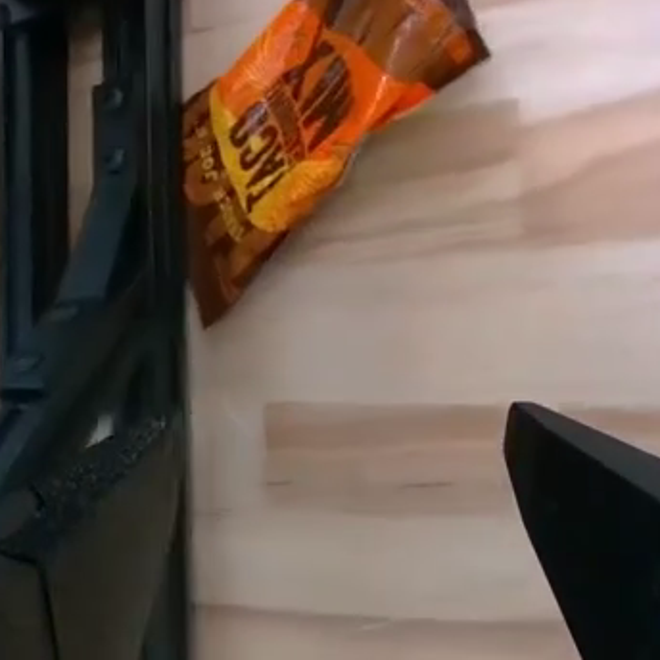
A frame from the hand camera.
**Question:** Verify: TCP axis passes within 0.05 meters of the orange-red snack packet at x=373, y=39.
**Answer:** Nope

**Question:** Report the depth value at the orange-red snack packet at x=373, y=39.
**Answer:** 0.161 meters

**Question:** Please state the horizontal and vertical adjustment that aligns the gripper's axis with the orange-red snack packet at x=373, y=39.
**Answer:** 0.012 meters right, 0.069 meters up

